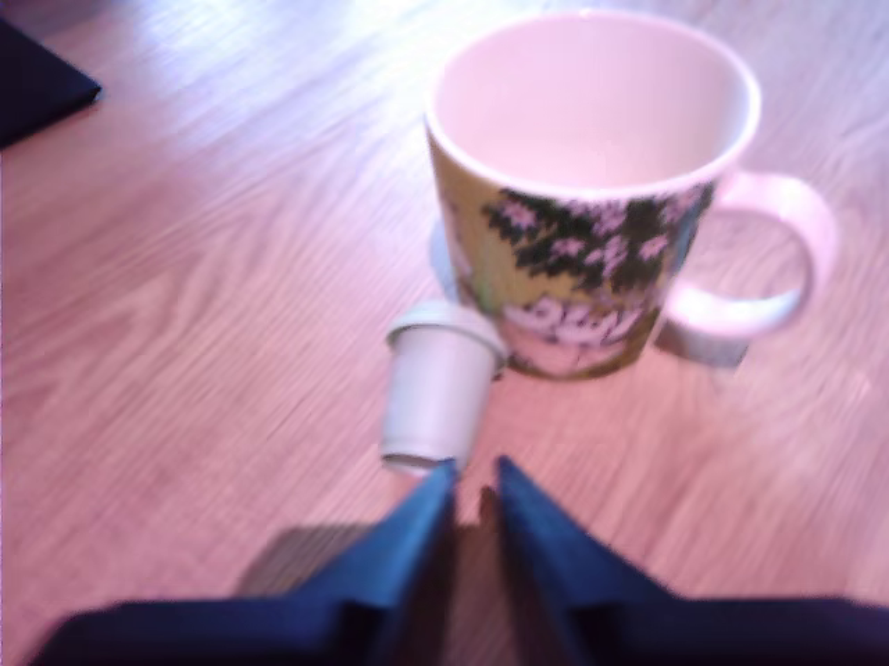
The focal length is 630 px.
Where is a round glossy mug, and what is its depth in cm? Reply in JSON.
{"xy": [591, 131], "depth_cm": 20.3}
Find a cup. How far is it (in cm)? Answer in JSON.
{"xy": [449, 350], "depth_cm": 17.2}
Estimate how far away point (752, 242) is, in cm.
23.3
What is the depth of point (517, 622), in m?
0.108
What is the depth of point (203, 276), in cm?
24.1
